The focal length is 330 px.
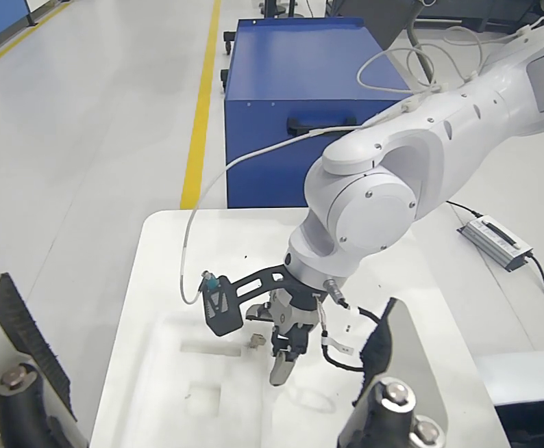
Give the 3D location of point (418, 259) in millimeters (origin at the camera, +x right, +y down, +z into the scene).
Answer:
(297, 74, 717)

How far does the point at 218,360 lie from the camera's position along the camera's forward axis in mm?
478

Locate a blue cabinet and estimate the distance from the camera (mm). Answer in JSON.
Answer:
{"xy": [299, 74], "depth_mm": 843}

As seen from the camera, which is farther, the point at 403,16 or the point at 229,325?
the point at 403,16

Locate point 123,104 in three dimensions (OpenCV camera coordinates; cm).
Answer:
(-112.6, -92.1, 251.3)

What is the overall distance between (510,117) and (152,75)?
310.3 cm

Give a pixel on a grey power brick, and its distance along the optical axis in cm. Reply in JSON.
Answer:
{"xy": [495, 243], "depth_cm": 157.6}

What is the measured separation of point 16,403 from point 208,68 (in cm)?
332.6

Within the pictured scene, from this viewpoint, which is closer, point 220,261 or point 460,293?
point 220,261

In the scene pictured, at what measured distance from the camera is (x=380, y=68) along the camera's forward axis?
891 millimetres

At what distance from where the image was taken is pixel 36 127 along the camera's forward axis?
7.346 ft

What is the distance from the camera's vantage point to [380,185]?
0.972 ft

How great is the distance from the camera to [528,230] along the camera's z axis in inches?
69.94

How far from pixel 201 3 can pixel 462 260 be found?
15.108 feet

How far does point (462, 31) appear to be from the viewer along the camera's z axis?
4.134 m

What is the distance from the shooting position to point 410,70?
9.745ft

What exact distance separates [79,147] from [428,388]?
2.427 metres

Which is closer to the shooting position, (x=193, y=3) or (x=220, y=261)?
(x=220, y=261)

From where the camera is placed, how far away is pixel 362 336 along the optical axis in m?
0.569
